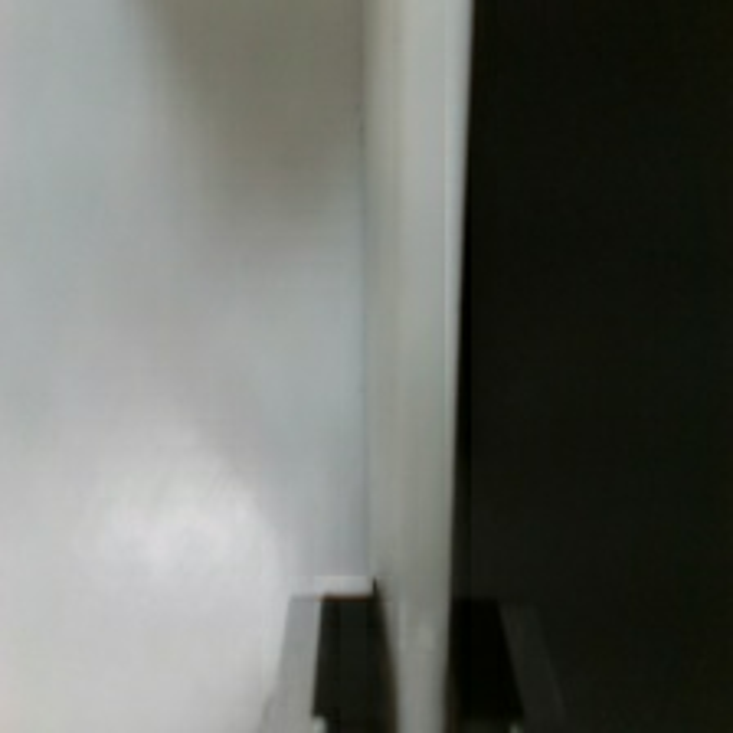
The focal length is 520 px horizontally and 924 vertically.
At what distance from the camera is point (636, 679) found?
124 mm
